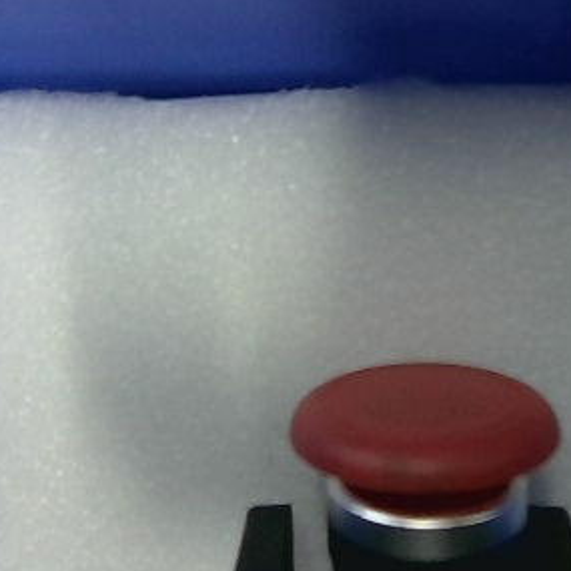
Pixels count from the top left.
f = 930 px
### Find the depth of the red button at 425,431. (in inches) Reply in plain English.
The z-distance from the camera to the red button at 425,431 is 5.3 inches.

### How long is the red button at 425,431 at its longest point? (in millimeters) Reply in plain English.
The true length of the red button at 425,431, not its pixel size, is 40 millimeters.

